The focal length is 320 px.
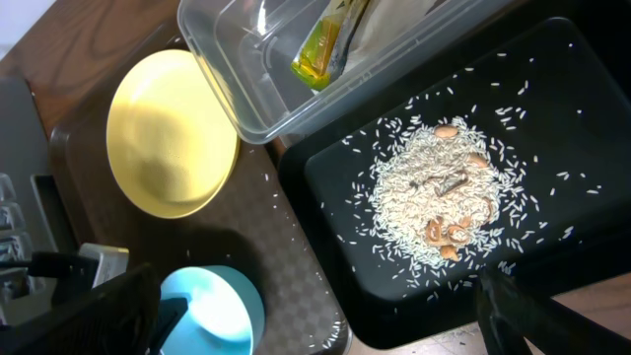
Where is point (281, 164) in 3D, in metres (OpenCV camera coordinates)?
(-0.028, -0.011, 0.292)

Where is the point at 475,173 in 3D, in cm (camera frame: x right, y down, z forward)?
(13.3, -0.3, 26.0)

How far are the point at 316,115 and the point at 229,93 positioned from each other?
7.1 cm

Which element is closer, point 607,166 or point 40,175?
point 607,166

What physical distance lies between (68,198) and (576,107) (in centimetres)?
57.1

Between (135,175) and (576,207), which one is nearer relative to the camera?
(576,207)

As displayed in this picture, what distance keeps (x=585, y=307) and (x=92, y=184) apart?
0.539 m

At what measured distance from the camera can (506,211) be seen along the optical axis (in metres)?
0.253

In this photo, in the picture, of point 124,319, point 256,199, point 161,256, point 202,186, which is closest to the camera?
point 124,319

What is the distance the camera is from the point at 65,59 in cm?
43.7

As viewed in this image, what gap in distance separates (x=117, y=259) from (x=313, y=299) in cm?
17.9

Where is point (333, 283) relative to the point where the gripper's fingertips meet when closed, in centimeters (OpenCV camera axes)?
(1.9, 6.2, 19.3)

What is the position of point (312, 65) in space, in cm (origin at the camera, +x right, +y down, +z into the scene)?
(0.0, -9.2, 26.6)

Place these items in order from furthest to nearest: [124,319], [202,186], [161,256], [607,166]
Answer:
[161,256] → [202,186] → [607,166] → [124,319]

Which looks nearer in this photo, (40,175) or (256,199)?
(256,199)

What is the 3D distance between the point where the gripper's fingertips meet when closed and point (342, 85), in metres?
0.150

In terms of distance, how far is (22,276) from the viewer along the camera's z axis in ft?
1.204

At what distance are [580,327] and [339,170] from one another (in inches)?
9.69

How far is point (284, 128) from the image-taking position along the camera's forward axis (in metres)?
0.224

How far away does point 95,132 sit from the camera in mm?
417

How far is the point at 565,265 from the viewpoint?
23.5 cm

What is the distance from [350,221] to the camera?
0.301 metres

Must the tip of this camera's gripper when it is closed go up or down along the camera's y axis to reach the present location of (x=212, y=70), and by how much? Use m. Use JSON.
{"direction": "up", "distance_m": 0.115}

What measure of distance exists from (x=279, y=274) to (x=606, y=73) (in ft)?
1.044

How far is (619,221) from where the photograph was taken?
9.00 inches

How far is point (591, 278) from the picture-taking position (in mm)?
217

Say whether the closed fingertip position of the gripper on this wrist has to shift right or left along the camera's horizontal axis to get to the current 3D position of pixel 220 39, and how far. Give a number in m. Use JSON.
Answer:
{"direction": "left", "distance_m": 0.077}
